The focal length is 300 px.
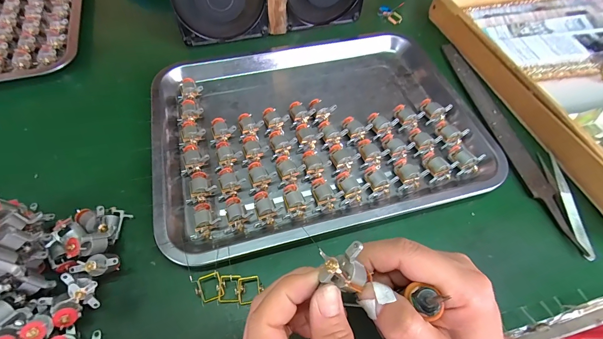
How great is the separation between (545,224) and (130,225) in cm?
39.6

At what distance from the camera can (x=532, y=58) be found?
1.263ft

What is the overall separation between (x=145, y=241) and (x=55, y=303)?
0.073 metres

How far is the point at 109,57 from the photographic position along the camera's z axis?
0.430 meters

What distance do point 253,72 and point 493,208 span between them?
320 mm

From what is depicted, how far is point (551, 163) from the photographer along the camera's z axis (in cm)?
31.2

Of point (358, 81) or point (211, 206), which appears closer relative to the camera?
point (211, 206)

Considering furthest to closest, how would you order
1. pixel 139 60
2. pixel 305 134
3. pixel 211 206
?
pixel 139 60 → pixel 305 134 → pixel 211 206

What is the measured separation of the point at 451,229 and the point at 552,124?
168mm

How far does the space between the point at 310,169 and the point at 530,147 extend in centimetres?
25.6

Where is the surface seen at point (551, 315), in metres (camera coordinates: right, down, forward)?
(0.204, 0.120, 0.242)

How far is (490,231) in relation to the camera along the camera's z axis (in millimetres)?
285

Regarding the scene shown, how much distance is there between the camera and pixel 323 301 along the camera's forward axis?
0.482 ft

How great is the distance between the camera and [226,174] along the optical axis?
293 millimetres

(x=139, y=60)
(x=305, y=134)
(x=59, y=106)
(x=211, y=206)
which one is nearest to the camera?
(x=211, y=206)

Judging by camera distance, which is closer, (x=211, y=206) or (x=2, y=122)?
(x=211, y=206)

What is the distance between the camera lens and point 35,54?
384 millimetres

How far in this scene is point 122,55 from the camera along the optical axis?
1.426ft

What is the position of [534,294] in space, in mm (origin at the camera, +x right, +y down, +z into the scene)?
(198, 106, 251)

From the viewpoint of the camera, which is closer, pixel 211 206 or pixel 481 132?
pixel 211 206

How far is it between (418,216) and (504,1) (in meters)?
0.418

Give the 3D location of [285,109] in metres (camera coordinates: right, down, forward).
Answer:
(-0.019, -0.073, 0.359)

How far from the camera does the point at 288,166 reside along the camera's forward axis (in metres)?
0.300
